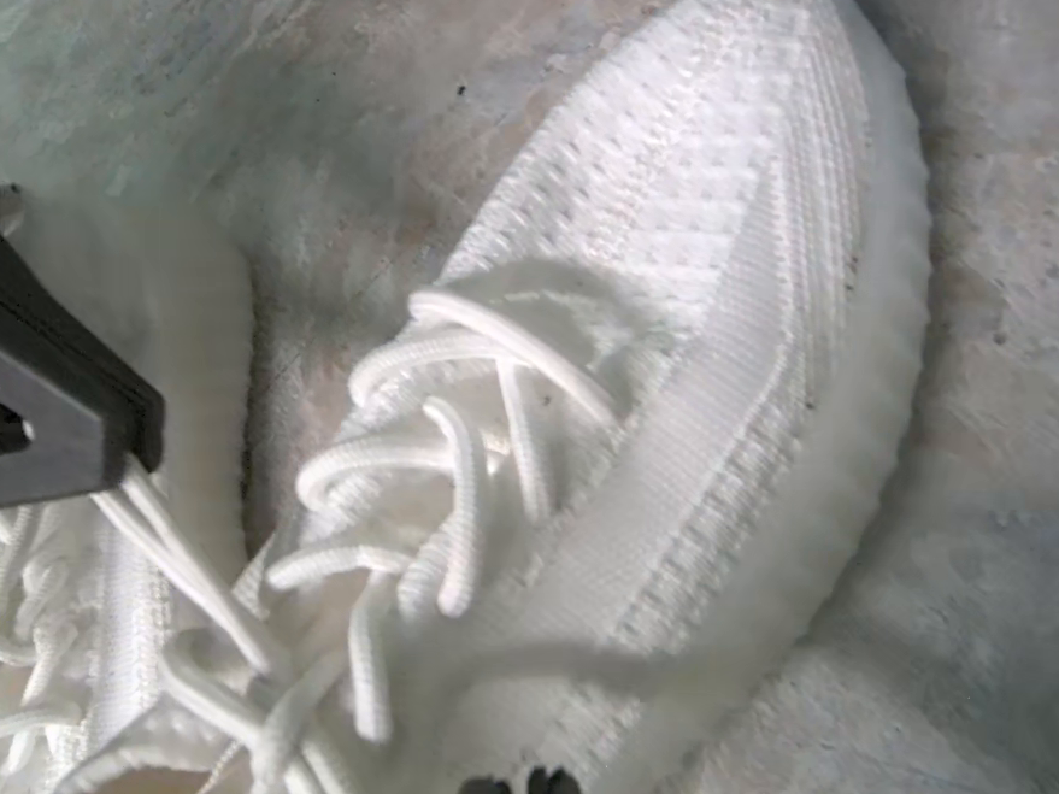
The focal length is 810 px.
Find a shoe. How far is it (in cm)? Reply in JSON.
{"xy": [570, 537], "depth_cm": 13.3}
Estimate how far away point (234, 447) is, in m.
0.230
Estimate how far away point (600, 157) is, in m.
0.160
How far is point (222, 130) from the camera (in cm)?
29.5
